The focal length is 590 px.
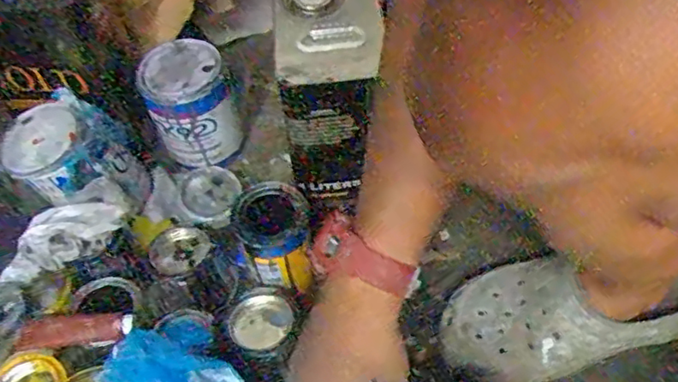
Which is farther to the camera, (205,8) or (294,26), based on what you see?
(205,8)

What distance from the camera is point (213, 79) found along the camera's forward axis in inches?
26.46

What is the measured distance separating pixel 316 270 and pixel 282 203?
0.074 meters

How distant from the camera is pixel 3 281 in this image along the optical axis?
0.598 meters

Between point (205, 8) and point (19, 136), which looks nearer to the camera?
point (19, 136)

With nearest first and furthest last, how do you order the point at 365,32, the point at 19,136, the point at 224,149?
the point at 365,32 → the point at 19,136 → the point at 224,149

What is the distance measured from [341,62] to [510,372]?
326 mm

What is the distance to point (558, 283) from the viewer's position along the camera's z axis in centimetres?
57.9

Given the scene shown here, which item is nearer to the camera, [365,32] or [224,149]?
[365,32]

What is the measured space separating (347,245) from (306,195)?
64mm

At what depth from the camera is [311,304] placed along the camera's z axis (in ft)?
1.906

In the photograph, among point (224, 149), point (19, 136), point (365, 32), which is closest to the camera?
point (365, 32)

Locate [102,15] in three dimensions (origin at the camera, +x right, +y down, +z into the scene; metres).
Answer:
(-0.275, -0.203, 0.685)

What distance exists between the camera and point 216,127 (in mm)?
714

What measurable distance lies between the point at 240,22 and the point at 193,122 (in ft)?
0.751

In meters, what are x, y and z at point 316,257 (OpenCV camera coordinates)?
(-0.022, 0.066, 0.583)

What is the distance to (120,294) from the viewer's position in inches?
22.68

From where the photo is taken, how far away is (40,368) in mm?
553

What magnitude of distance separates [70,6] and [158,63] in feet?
0.353

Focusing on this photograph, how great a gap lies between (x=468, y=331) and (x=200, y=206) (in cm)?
31.0

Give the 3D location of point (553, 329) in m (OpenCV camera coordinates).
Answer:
(0.201, 0.130, 0.553)

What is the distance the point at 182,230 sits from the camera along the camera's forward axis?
0.623 metres

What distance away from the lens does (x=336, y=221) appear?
1.893 feet
